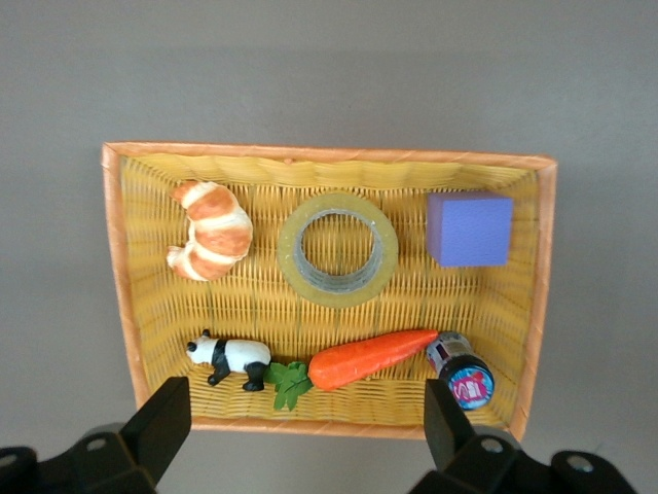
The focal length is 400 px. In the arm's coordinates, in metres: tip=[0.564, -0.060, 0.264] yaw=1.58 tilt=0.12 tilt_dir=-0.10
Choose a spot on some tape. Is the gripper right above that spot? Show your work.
Tape: pixel (332, 290)
Going straight down, the gripper lands at: (325, 259)
Offset right in the image ≈ 0.008 m
Offset up in the image ≈ -0.020 m
Image right, in the arm's axes = (cos(yaw), sin(yaw)) = (cos(1.58), sin(1.58)) = (-0.009, 1.000)
Image up, in the arm's axes = (-sin(yaw), cos(yaw)) = (-1.000, -0.009)
Move = offset right × image right + offset up × image up = 0.008 × (-0.009, 1.000) + (-0.020) × (-1.000, -0.009) = (0.020, 0.008) m
Target = tip + move = (0.564, -0.060) + (0.020, 0.008) = (0.584, -0.052) m
Distance to move = √(0.020² + 0.008²) = 0.022 m
Lined up (within 0.02 m)? 0.022 ≥ 0.02, so no
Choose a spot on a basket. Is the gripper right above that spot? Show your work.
Basket: pixel (495, 304)
Going straight down, the gripper lands at: (325, 259)
Offset right in the image ≈ 0.176 m
Offset up in the image ≈ -0.046 m
Image right, in the arm's axes = (cos(yaw), sin(yaw)) = (cos(1.58), sin(1.58)) = (-0.009, 1.000)
Image up, in the arm's axes = (-sin(yaw), cos(yaw)) = (-1.000, -0.009)
Move = offset right × image right + offset up × image up = 0.176 × (-0.009, 1.000) + (-0.046) × (-1.000, -0.009) = (0.044, 0.176) m
Target = tip + move = (0.564, -0.060) + (0.044, 0.176) = (0.608, 0.116) m
Distance to move = √(0.044² + 0.176²) = 0.181 m
Lined up (within 0.02 m)? 0.181 ≥ 0.02, so no
